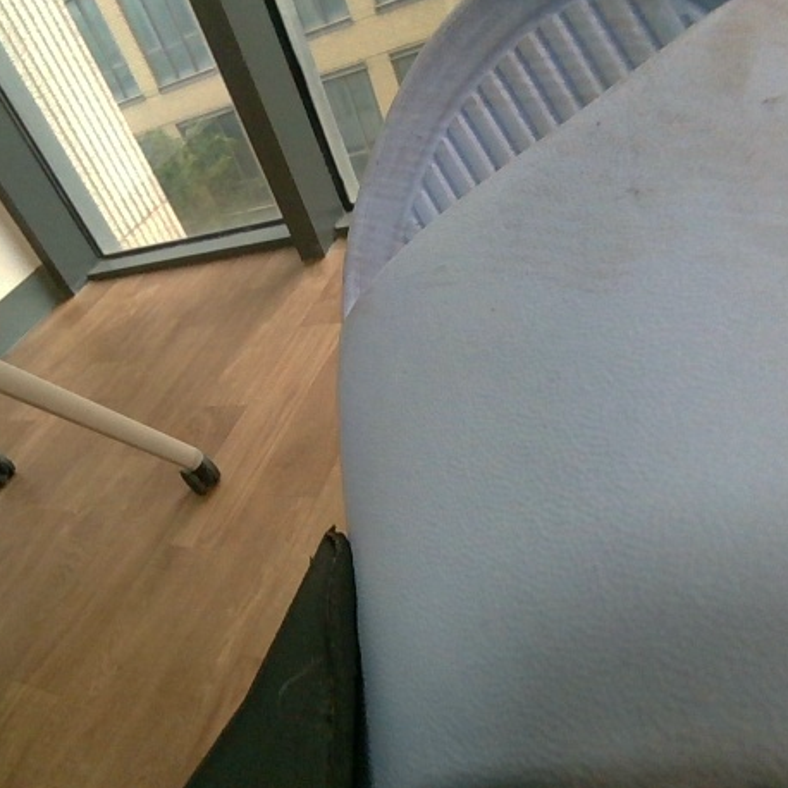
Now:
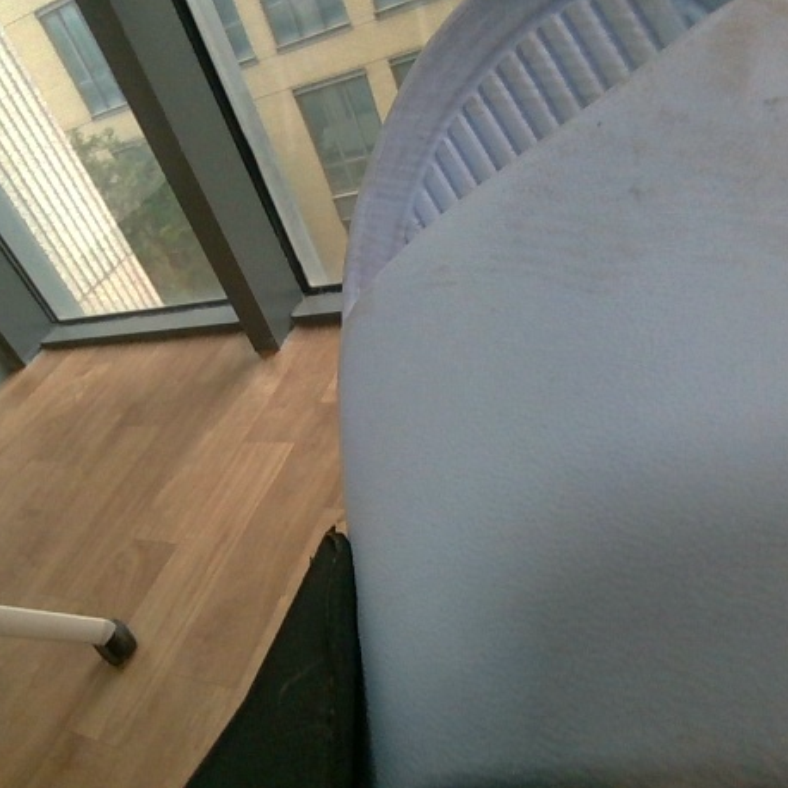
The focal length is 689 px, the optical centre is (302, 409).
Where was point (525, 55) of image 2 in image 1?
moved
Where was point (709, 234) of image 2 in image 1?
moved
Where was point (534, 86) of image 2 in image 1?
moved
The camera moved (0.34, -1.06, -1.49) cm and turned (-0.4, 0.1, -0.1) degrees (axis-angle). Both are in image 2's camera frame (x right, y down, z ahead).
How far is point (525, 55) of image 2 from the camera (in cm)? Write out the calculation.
Same point in image 1: it moved, so can't triangulate
Depth by eye ≈ 9.8 cm
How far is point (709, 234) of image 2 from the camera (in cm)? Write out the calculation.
Same point in image 1: it moved, so can't triangulate
Depth by eye ≈ 6.7 cm
